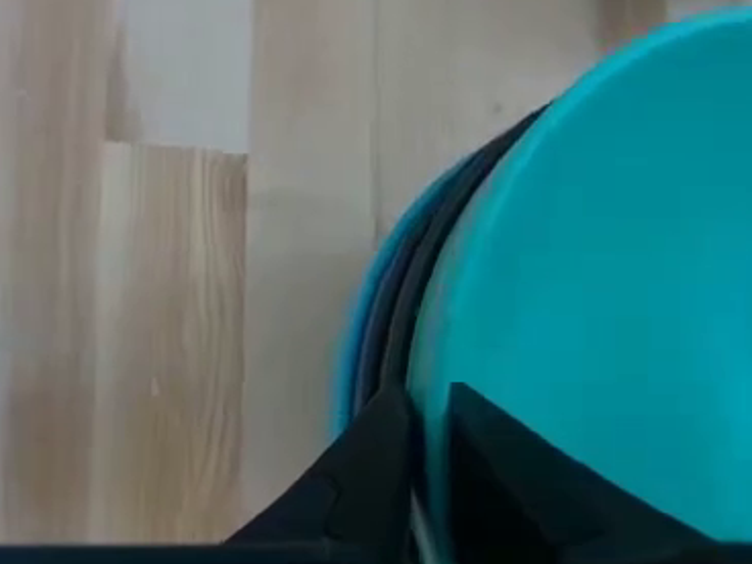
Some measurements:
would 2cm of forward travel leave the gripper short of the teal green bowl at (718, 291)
Yes.
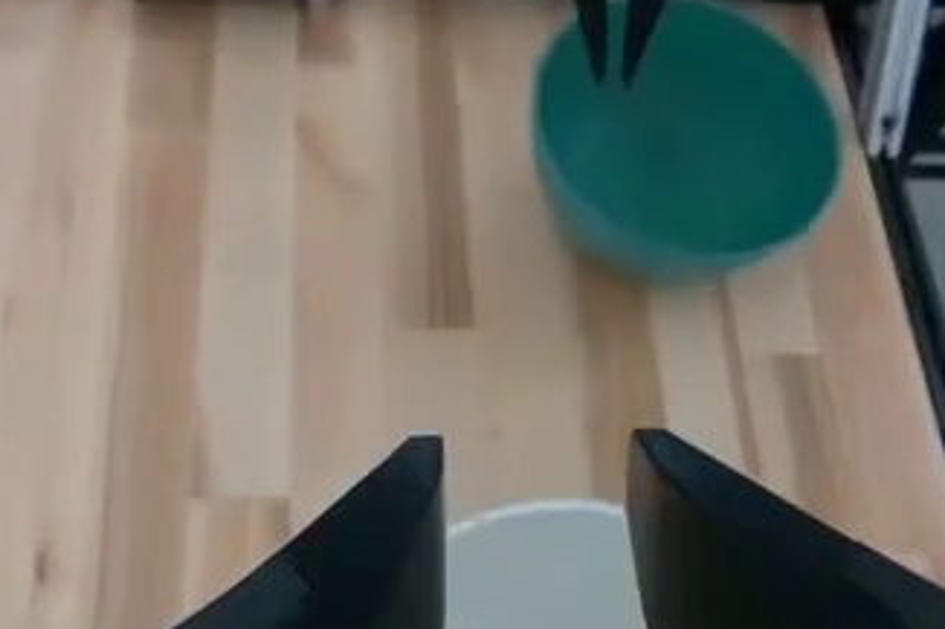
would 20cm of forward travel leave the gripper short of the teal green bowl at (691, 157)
Yes.
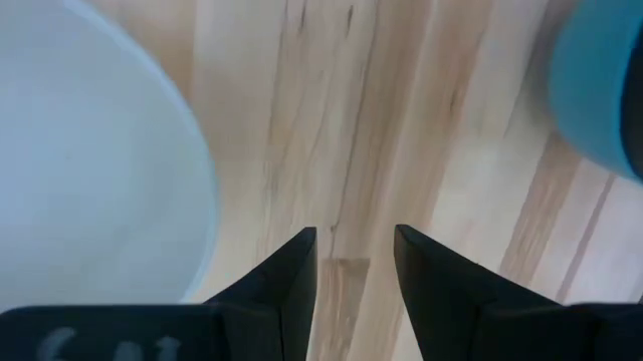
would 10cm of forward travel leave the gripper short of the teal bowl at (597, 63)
No.
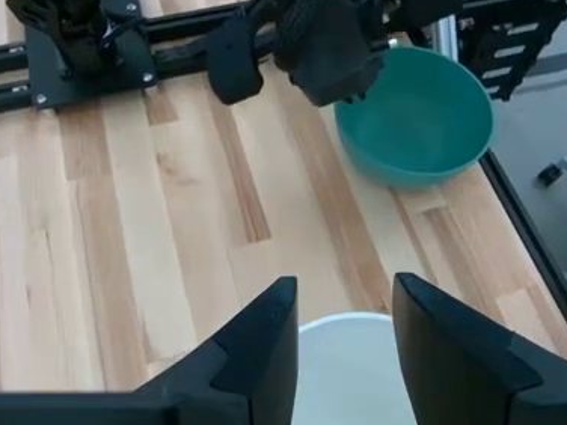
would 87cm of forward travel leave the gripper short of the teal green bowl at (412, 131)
No.
